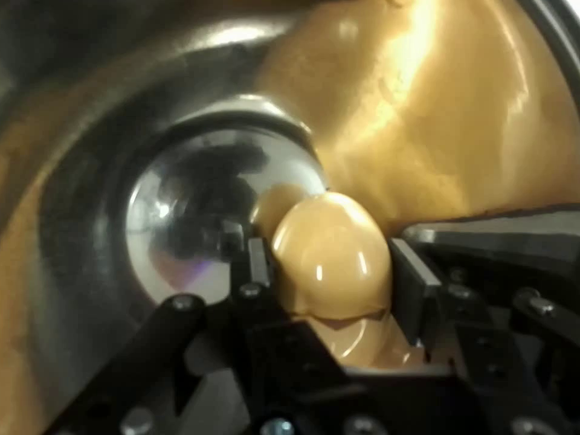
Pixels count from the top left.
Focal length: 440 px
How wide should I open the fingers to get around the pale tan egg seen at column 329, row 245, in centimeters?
Maybe 3.7 cm.

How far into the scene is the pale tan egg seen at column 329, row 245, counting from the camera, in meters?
The pale tan egg seen at column 329, row 245 sits about 0.149 m away.

